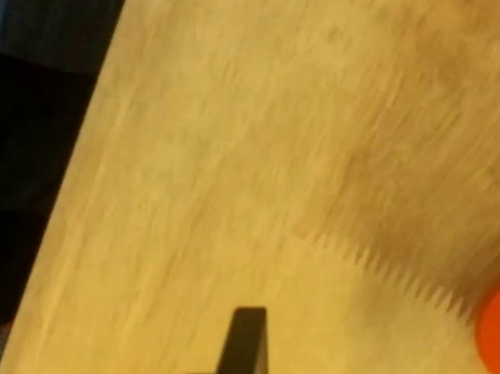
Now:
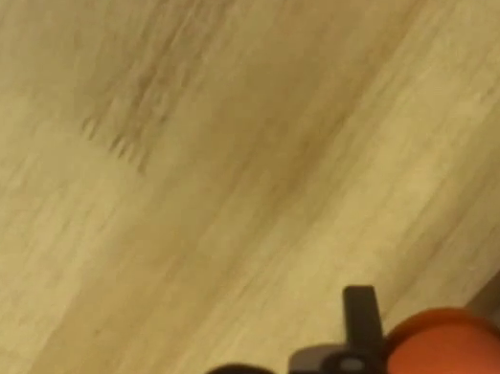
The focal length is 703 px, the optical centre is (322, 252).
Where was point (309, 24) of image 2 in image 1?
out of view
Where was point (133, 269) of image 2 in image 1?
out of view
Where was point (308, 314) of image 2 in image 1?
out of view
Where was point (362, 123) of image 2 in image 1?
out of view
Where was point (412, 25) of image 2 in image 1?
out of view
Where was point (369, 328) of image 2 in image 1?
on the gripper
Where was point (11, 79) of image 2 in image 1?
out of view
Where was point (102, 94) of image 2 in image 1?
out of view
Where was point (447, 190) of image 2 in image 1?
out of view
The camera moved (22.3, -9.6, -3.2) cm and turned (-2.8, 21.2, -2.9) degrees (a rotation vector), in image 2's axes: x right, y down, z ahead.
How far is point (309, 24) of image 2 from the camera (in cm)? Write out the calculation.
Match in image 1: out of view, so can't triangulate
Depth ≈ 20.3 cm
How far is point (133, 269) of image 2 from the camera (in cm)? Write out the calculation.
Match in image 1: out of view, so can't triangulate
Depth ≈ 21.7 cm
